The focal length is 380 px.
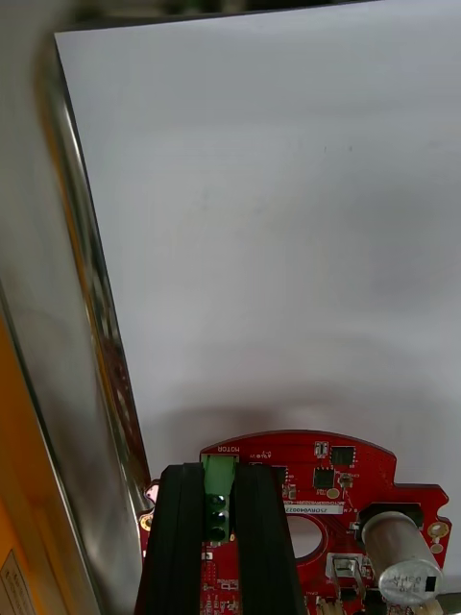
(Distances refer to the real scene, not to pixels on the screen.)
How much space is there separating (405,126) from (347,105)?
0.055 ft

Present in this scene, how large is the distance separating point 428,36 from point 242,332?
0.294ft

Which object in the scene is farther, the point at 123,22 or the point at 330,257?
the point at 330,257

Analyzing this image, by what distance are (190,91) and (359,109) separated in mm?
43

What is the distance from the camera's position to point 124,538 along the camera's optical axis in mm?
143

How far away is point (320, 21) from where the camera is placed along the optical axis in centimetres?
8.9

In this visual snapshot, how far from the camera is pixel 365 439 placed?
12.9 cm

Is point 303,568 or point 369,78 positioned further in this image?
point 303,568

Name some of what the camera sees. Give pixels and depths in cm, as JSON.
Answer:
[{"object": "tall silver can", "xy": [403, 567], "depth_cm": 10.3}]

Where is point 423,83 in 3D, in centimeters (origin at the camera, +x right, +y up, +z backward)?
(5.1, 5.4, -9.4)

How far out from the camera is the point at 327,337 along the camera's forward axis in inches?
4.58

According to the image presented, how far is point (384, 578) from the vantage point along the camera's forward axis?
0.10m

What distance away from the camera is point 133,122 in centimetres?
9.6

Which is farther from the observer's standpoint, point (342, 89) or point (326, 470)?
point (326, 470)

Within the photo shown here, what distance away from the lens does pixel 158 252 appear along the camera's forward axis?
0.350ft

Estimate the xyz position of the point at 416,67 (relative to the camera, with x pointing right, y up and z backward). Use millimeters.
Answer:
(49, 57, -93)

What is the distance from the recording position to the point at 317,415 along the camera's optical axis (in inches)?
4.93

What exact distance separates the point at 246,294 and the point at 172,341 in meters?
0.03
